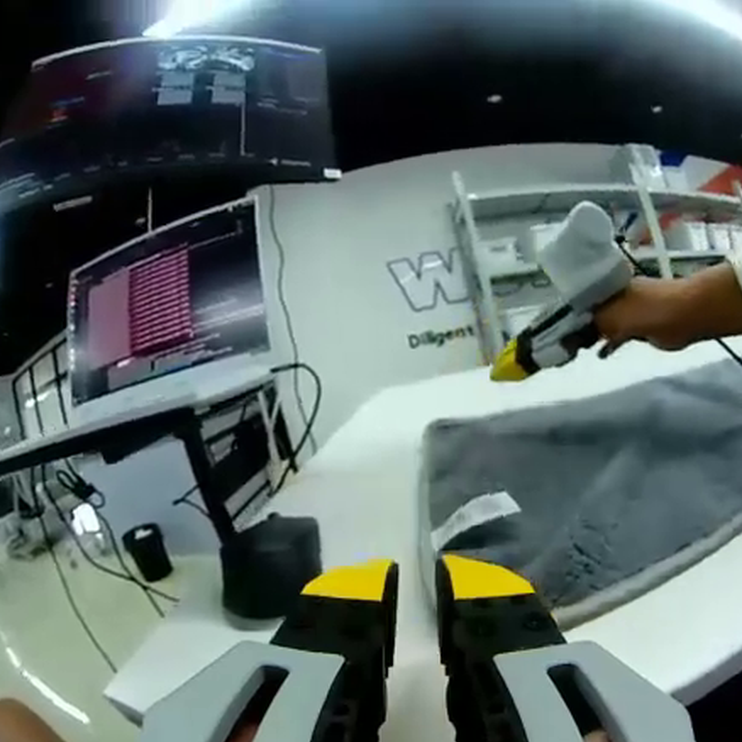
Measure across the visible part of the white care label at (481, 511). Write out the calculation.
Actual span ≈ 5.2 cm
Endpoints: (432, 537), (511, 497)
Apparent span = sqrt((511 - 432)^2 + (537 - 497)^2) = 89 px
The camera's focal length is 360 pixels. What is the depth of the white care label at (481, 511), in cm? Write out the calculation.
Depth = focal length * actual span / apparent span = 360 * 5.2 / 89 = 21.0 cm
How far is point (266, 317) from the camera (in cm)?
39.7
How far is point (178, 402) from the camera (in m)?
0.17
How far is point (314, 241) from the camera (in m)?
2.64
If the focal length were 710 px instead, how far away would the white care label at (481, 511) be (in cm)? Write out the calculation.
Depth = focal length * actual span / apparent span = 710 * 5.2 / 89 = 41.5 cm
